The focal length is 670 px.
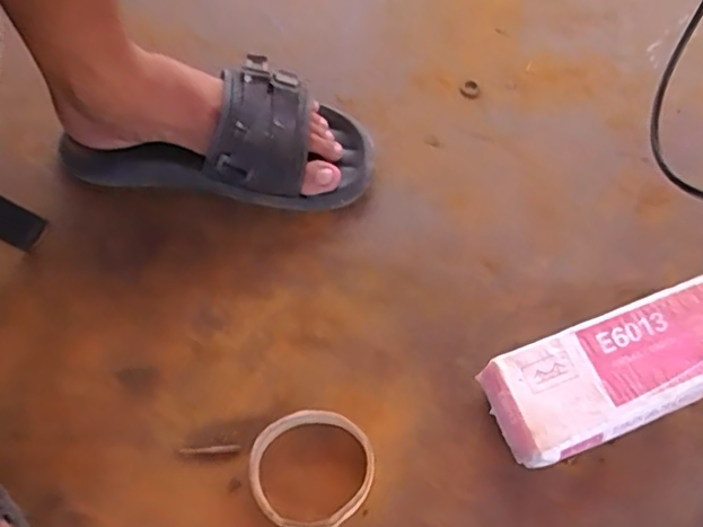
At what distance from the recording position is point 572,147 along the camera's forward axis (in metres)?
0.625

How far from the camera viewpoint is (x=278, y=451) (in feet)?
1.703

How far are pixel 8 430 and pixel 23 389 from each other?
3.2 cm

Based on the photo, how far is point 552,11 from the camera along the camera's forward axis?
71.2 cm

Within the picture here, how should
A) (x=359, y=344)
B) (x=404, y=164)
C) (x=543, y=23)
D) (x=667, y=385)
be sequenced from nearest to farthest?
1. (x=667, y=385)
2. (x=359, y=344)
3. (x=404, y=164)
4. (x=543, y=23)

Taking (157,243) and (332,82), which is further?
(332,82)

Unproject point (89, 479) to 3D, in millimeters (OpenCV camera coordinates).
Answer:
(-192, 160, 507)

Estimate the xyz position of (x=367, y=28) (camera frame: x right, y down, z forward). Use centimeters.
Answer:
(1.9, -24.1, 70.4)

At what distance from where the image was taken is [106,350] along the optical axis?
1.817 ft

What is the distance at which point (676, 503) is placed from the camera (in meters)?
0.462

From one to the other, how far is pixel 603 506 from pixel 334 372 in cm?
23.0

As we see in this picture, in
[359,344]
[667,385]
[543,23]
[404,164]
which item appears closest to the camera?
[667,385]

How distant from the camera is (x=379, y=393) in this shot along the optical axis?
0.529 meters

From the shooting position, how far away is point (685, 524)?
1.492ft

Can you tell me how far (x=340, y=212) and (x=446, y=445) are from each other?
0.745ft

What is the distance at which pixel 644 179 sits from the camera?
601 millimetres

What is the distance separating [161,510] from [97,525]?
44 mm

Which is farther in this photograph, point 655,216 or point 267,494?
point 655,216

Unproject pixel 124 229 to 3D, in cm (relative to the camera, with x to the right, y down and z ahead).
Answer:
(-19.3, -2.8, 60.2)

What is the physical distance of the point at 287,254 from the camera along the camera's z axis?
577 millimetres

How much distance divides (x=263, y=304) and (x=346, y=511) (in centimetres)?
18.5

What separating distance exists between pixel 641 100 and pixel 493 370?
0.340m
